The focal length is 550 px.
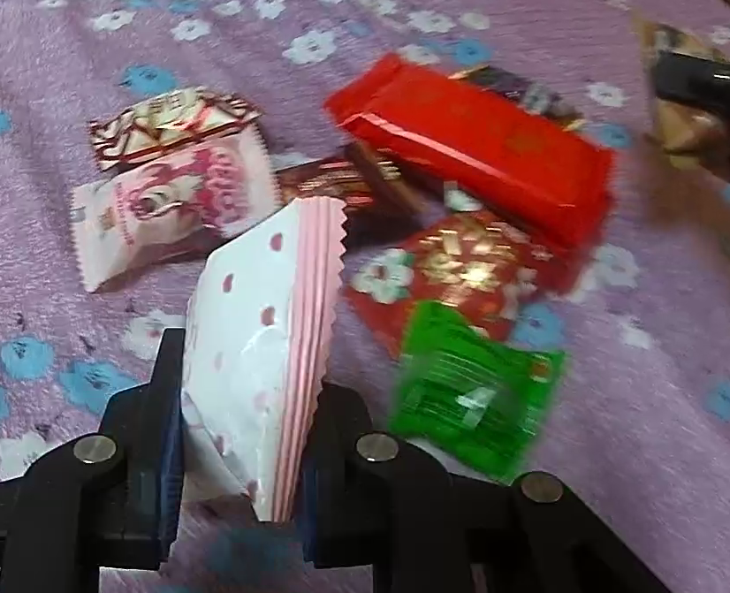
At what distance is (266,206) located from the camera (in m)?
0.179

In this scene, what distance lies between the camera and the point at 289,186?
0.186m

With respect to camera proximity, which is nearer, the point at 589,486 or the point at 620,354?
the point at 589,486

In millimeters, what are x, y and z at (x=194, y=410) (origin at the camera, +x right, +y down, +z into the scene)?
(-31, 22, 99)

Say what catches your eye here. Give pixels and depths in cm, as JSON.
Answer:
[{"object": "long red pack", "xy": [473, 146], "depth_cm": 19.3}, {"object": "pink bear packet", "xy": [163, 208], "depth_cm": 16.7}, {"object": "green packet", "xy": [473, 389], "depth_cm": 15.3}]

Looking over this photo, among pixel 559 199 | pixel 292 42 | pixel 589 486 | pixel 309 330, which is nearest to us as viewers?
pixel 309 330

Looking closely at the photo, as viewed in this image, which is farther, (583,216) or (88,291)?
(583,216)

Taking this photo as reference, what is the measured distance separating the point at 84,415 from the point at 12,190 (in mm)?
104

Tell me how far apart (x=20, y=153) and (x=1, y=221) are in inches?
1.51

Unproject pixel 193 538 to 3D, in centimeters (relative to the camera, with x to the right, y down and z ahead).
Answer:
(-4.2, 6.7, 13.2)

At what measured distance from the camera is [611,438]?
171 millimetres

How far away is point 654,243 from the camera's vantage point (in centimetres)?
22.9

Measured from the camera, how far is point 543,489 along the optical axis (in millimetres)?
77

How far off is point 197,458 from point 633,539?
0.465 feet

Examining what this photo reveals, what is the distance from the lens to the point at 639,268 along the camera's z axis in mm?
218

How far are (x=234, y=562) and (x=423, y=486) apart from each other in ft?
0.264

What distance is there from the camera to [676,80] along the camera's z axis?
0.589ft

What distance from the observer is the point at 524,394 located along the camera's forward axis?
15.7 cm
